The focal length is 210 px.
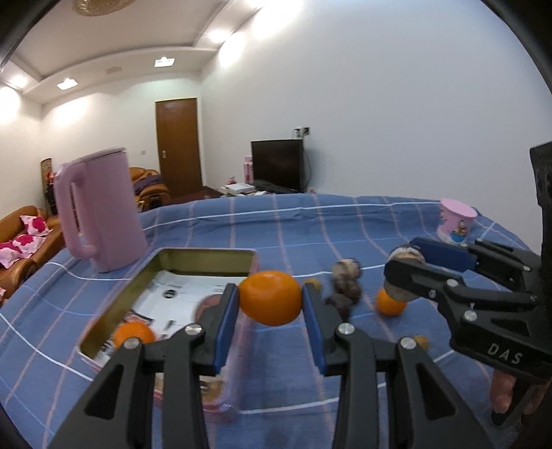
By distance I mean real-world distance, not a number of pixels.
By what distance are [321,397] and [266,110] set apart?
7.762ft

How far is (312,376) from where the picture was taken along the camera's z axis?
5.98 inches

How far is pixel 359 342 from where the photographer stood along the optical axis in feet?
0.224

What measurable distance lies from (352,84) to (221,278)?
58.89 inches

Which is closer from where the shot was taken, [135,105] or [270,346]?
[270,346]

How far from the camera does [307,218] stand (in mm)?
423

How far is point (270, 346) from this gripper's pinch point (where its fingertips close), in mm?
93

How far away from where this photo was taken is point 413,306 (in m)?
0.214

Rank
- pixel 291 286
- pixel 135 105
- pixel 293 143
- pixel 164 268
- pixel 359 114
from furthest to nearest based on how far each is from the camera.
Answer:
pixel 135 105 > pixel 293 143 > pixel 359 114 > pixel 164 268 > pixel 291 286

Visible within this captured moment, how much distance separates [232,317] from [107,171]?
0.340m

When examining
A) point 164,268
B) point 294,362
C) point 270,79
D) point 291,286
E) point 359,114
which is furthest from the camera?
point 270,79

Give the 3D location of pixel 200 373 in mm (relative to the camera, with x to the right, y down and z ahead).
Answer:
(-26, 52, 65)

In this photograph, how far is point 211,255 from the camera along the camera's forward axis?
281 millimetres

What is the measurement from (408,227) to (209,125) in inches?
156.23

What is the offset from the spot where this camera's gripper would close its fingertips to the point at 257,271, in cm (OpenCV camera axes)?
(-1.5, 0.6, 11.1)

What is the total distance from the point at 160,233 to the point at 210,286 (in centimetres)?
22.9

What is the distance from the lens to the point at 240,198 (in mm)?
450

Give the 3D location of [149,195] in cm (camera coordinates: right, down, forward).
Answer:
(-182.8, -61.6, 279.6)

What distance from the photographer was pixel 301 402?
129 millimetres

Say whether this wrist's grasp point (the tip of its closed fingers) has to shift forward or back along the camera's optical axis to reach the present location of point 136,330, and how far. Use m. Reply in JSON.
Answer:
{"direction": "forward", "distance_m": 0.025}

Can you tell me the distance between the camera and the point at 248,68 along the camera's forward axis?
1991 millimetres

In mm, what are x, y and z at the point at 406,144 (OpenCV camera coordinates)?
(788, -525, 942)

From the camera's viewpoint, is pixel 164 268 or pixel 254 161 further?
pixel 254 161

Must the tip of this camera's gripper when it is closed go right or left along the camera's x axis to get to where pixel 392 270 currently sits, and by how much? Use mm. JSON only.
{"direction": "right", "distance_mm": 80}

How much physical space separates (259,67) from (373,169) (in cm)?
178.7

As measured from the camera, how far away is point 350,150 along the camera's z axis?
51.70 inches

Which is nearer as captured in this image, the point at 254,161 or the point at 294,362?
the point at 294,362
